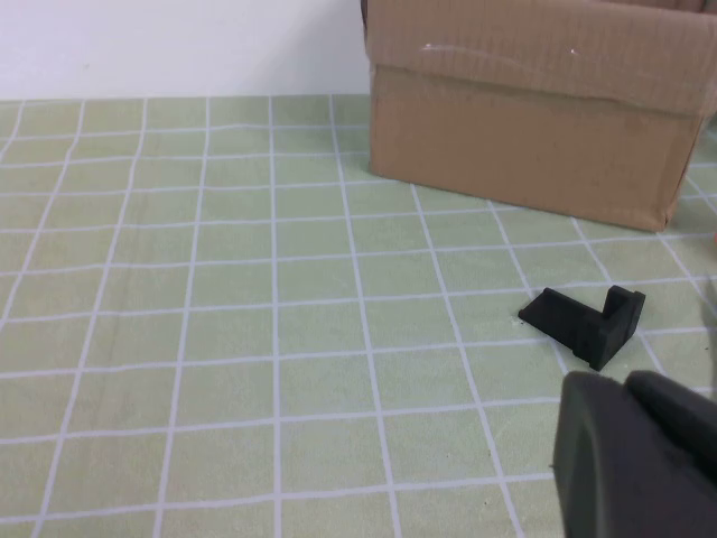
How far does the cardboard box at (538, 101) lie from the point of view of this shot? (Unit: inches)
15.8 in
What's the straight distance from the spot at pixel (635, 259) over to the spot at pixel (525, 336)? (Unit: inches)
4.0 in
At which pixel can you see a small black bracket, and how far away, in inches?
(585, 323), 13.8 in
